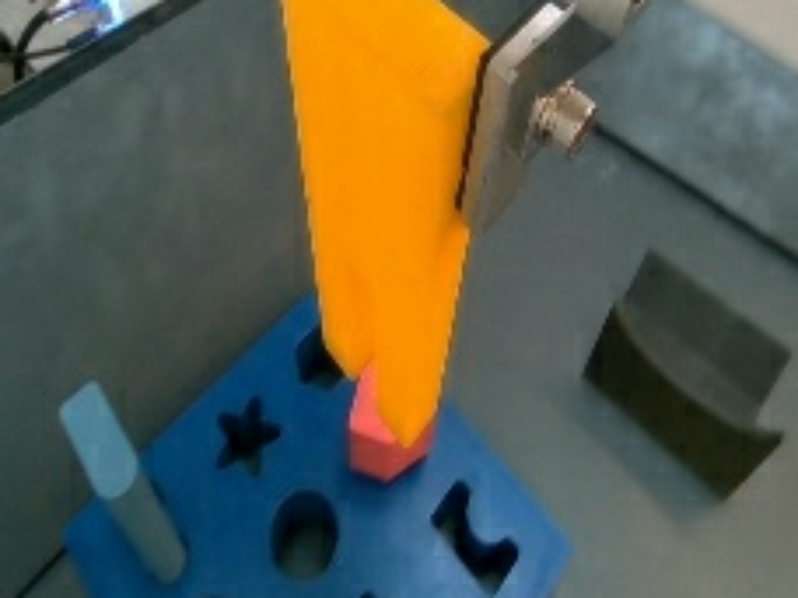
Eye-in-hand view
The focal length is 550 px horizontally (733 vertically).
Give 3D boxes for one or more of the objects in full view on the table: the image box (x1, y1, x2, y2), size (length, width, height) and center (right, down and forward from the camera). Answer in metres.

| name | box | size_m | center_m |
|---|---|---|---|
| dark grey curved block | [584, 252, 791, 497] | [0.118, 0.110, 0.065] | [0.232, 0.017, 0.454] |

